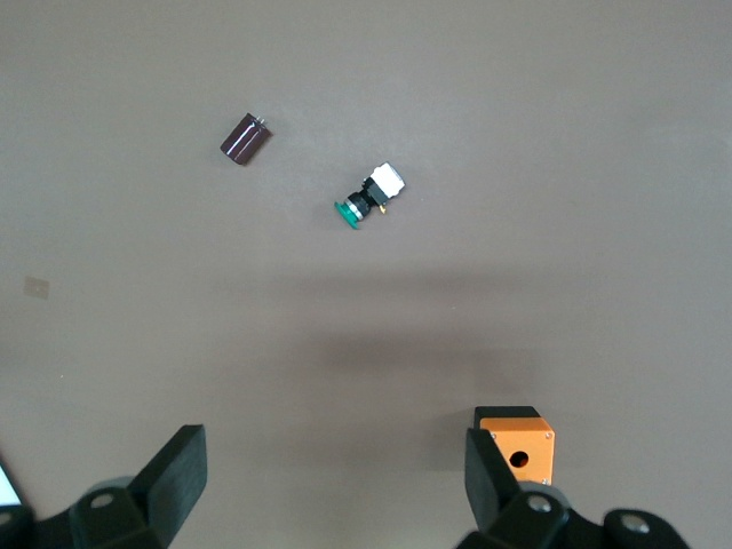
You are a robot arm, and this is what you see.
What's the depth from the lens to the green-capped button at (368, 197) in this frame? Approx. 49.3 cm.
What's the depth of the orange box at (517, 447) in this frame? Approx. 50.0 cm.
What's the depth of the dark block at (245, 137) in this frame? Approx. 48.4 cm.
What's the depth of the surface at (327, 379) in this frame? Approx. 55.5 cm.
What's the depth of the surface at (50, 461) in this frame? Approx. 57.7 cm.
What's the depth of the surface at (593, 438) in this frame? Approx. 56.6 cm.
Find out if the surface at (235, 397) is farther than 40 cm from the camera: Yes.
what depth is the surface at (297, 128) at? Approx. 50.4 cm.
